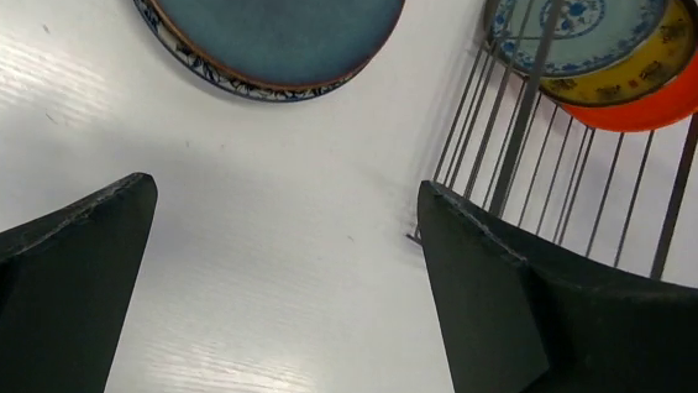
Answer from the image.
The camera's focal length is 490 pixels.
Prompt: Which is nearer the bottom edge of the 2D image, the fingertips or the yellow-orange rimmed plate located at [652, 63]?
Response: The fingertips.

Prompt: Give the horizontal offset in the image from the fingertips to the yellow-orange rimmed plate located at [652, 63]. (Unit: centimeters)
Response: 31.8 centimeters right.

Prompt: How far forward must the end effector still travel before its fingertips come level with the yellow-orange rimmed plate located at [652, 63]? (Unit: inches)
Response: 9.6 inches.

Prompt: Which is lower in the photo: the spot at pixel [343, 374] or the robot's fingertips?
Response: The spot at pixel [343, 374].

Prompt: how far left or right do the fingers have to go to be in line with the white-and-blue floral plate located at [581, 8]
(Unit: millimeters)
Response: 259 millimeters right.

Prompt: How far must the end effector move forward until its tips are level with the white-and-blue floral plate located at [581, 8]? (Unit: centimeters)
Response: 29.1 centimeters.

